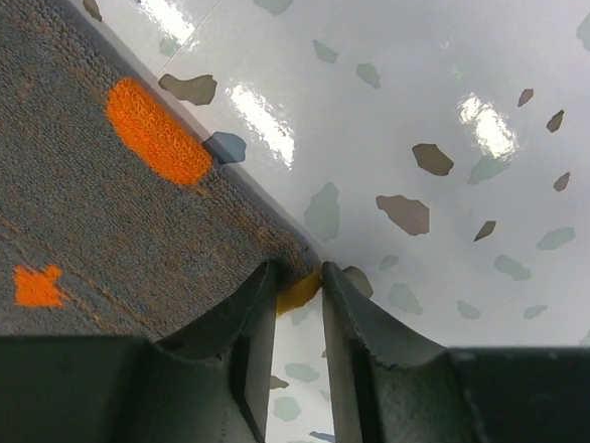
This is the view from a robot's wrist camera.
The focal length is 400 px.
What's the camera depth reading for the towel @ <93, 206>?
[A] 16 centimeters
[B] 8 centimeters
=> A
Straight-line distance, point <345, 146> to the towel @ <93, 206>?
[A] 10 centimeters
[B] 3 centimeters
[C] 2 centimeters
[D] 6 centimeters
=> A
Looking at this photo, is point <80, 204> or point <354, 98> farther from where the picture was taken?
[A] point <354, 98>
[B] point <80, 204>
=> B
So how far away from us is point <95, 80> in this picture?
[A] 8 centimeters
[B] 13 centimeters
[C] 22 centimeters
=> B
